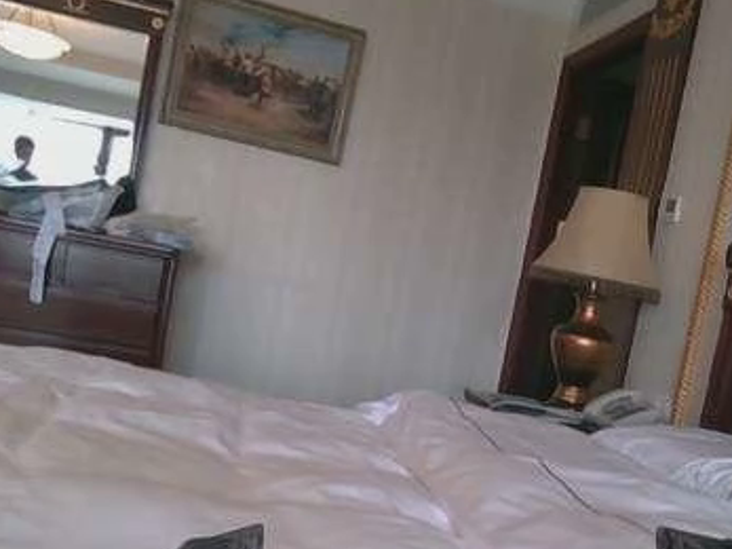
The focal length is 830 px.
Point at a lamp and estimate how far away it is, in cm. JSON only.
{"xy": [602, 245], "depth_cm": 259.8}
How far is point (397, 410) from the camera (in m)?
1.868
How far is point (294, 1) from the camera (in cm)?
366.9
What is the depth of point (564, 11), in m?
3.979
